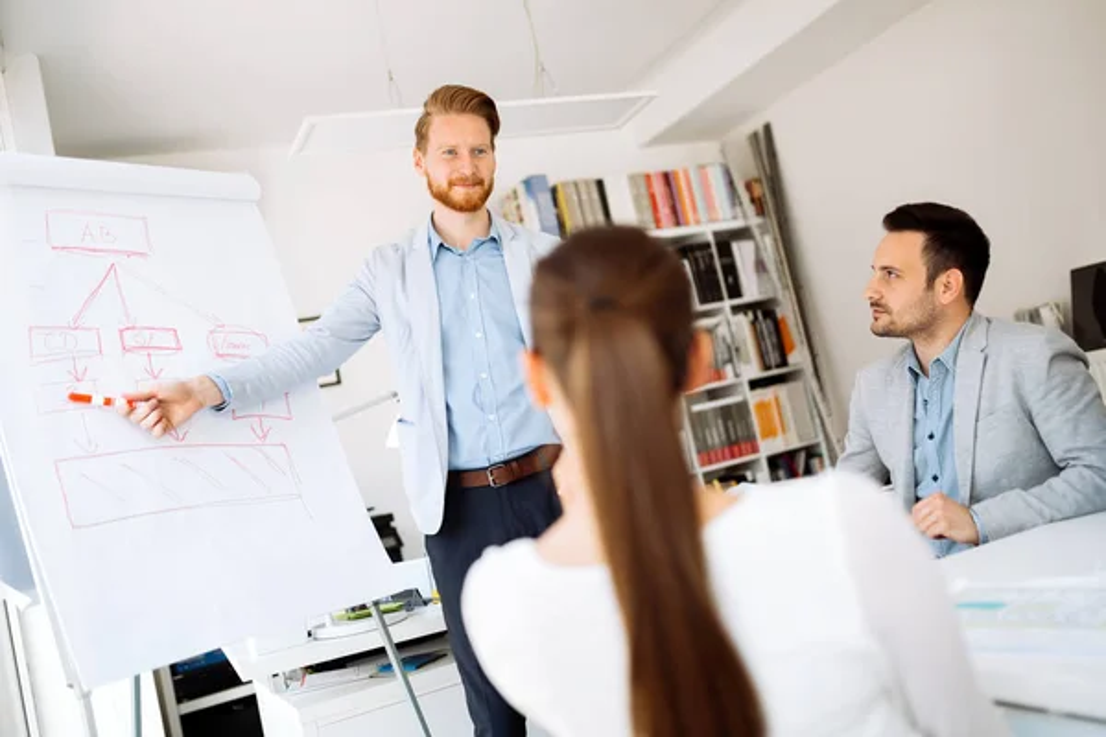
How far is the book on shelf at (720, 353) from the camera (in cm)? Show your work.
Edge pixels: (712, 317), (728, 380)
Actual size ~ 34.3 cm
Size in pixels = sqrt((728 - 712)**2 + (380 - 317)**2) = 65 px
Focal length ~ 970 px
Distance = focal length * actual size / size in pixels = 970 * 34.3 / 65 = 511.9 cm
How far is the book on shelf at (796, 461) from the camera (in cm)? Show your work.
Edge pixels: (768, 469), (823, 457)
Actual size ~ 30.4 cm
Size in pixels = sqrt((823 - 768)**2 + (469 - 457)**2) = 56 px
Distance = focal length * actual size / size in pixels = 970 * 30.4 / 56 = 526.6 cm
